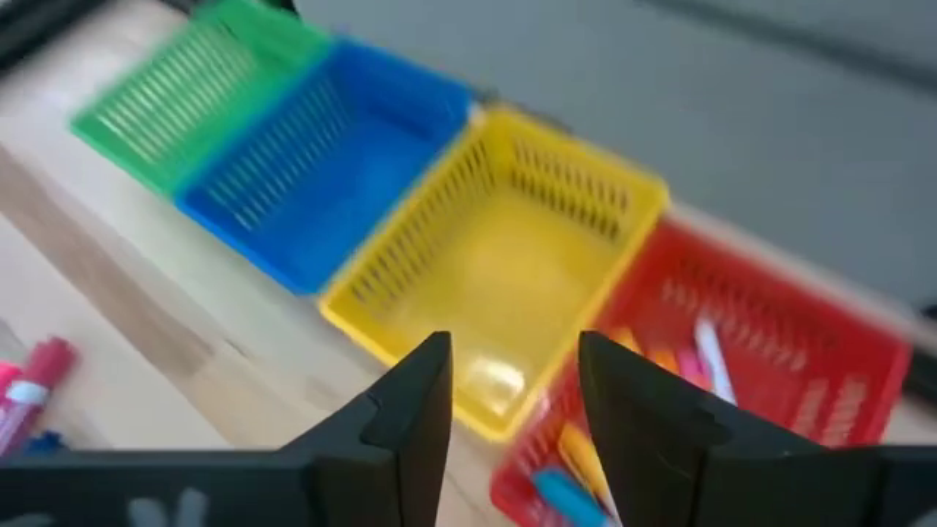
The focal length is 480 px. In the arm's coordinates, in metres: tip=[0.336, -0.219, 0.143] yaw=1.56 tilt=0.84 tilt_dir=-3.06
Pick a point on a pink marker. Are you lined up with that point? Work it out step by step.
Pink marker: pixel (50, 360)
Spot straight below the gripper: (518, 419)
Offset right in the image: about -0.278 m
Offset up in the image: about 0.043 m
Image right, in the arm's axes = (cos(yaw), sin(yaw)) = (cos(1.56), sin(1.56)) = (0.011, 1.000)
Image up, in the arm's axes = (-sin(yaw), cos(yaw)) = (-1.000, 0.011)
Move = offset right * image right + offset up * image up = -0.278 * (0.011, 1.000) + 0.043 * (-1.000, 0.011) = (-0.046, -0.278) m
New position = tip + move = (0.336, -0.219) + (-0.046, -0.278) = (0.290, -0.497) m
Length of the move = sqrt((-0.046)^2 + (-0.278)^2) = 0.282 m
Lined up (within 0.02 m)? 0.282 >= 0.02, so no
